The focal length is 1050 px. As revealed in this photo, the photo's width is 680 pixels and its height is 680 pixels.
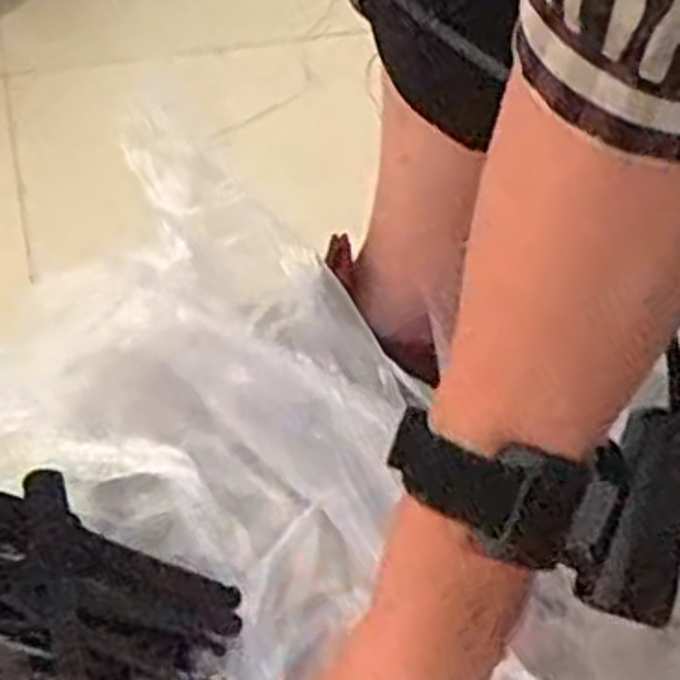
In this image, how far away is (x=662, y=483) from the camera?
345 mm

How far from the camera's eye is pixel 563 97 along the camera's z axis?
0.928ft

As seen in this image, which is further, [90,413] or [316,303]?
[90,413]

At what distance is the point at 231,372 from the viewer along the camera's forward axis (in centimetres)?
39.1

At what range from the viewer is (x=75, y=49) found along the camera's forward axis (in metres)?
0.755

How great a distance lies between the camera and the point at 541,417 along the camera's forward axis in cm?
31.0

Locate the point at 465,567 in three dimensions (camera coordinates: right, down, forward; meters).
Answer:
(0.038, 0.068, 0.315)

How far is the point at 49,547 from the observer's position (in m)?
0.443

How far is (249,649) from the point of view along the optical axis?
1.436 ft

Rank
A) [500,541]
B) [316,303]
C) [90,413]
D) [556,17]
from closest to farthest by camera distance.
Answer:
[556,17] < [500,541] < [316,303] < [90,413]

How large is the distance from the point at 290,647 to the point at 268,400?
0.114 meters

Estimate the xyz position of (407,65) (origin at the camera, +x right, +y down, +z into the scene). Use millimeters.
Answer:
(27, -109, 417)

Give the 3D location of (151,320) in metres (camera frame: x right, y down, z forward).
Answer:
(-0.073, -0.008, 0.408)

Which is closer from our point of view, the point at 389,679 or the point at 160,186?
the point at 389,679

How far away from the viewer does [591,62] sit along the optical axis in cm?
27.6

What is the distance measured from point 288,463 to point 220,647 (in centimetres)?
8.6

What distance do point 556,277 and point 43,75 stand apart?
1.792 feet

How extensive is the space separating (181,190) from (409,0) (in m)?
0.116

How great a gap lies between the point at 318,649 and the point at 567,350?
19.7 cm

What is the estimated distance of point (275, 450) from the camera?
1.365 feet

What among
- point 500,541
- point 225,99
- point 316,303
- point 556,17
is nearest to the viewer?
point 556,17

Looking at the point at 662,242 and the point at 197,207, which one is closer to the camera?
the point at 662,242
